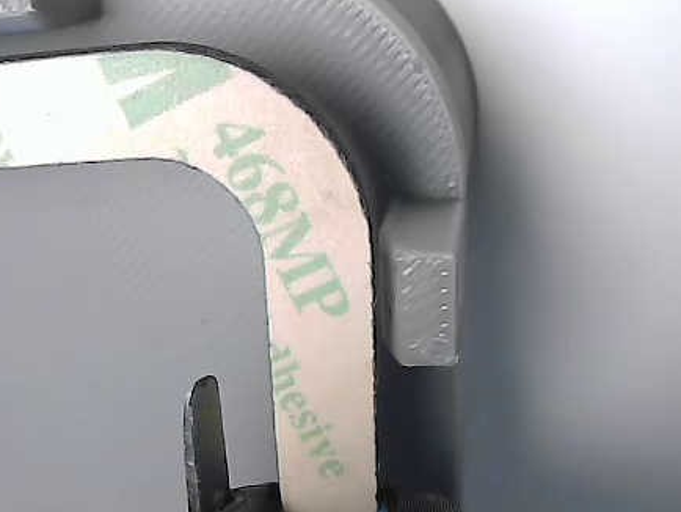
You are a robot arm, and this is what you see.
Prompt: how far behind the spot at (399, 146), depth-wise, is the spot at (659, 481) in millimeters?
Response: 70

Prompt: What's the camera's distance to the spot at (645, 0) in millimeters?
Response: 168

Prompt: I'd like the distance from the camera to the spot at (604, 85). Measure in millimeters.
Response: 174

